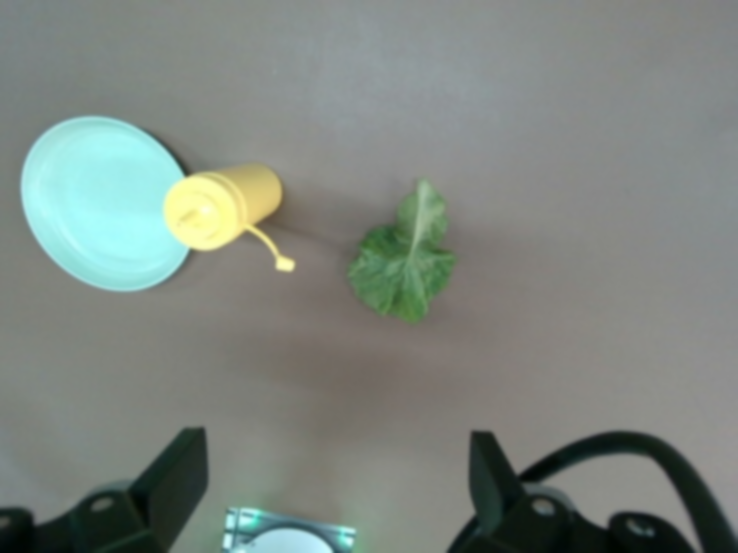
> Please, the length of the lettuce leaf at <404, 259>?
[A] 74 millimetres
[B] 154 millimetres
B
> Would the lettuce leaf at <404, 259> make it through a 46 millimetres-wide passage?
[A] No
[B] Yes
A
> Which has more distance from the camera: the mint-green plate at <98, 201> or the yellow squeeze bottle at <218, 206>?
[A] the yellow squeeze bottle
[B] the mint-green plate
B
